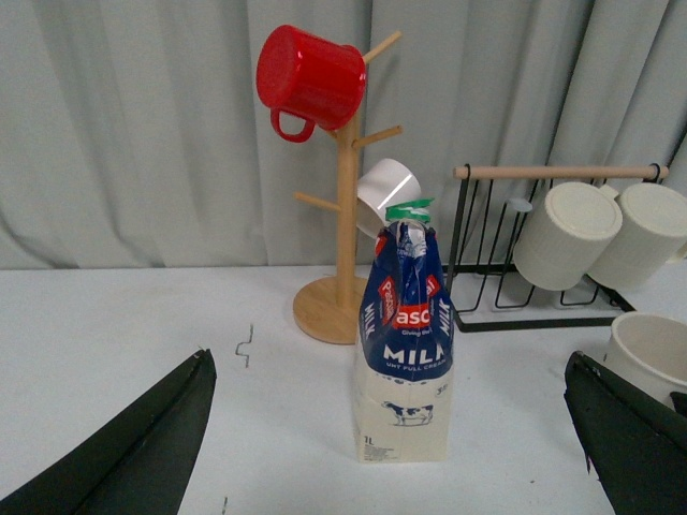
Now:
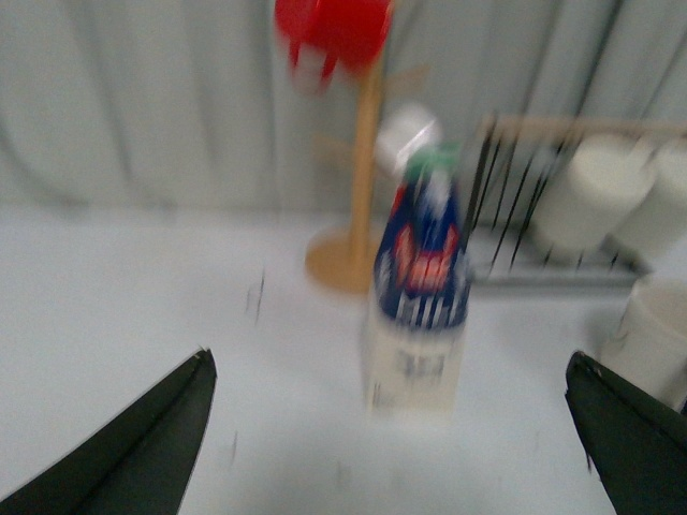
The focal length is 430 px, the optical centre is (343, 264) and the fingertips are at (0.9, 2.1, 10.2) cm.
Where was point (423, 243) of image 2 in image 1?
[403, 296]
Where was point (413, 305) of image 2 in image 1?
[398, 355]
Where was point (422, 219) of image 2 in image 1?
[401, 272]
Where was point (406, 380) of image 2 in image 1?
[396, 430]
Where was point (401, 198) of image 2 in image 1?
[381, 252]
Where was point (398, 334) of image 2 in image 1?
[385, 385]
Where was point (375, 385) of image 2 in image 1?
[366, 437]
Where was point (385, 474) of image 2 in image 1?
out of view
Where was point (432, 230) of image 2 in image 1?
[411, 283]
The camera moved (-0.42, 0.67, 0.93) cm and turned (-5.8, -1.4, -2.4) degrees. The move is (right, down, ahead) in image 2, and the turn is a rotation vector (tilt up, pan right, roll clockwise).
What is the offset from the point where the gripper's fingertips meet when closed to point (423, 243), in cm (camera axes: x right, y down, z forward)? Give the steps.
In image 1: (403, 296)
Lens distortion: small, but the shift is too small to rely on once the turn is undone
Depth by eye ~ 24.6 cm
Right of the camera = (x - centre x) * depth / focal length = (423 - 343) * 24.6 / 430 = 4.6 cm
Down from the camera = (y - centre y) * depth / focal length = (243 - 264) * 24.6 / 430 = -1.2 cm
From the fingertips = (right, down, depth) - fingertips = (4.6, -1.2, 24.6) - (0.9, 2.1, 10.2) = (3.7, -3.3, 14.4) cm
Would the fingertips close on that exact spot? no
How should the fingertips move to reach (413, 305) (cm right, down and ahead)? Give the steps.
In image 1: (398, 355)
Lens distortion: small
With the camera's turn undone = (398, 355) rotated by (5.8, 1.4, 2.4) degrees = (405, 313)
Parallax in x = 405 - 413 = -8 px, too small to triangulate
Depth by eye ~ 26.8 cm
Right of the camera = (x - centre x) * depth / focal length = (413 - 343) * 26.8 / 430 = 4.4 cm
Down from the camera = (y - centre y) * depth / focal length = (305 - 264) * 26.8 / 430 = 2.6 cm
From the fingertips = (right, down, depth) - fingertips = (4.4, 2.6, 26.8) - (0.9, 2.1, 10.2) = (3.5, 0.5, 16.6) cm
Would the fingertips close on that exact spot? no
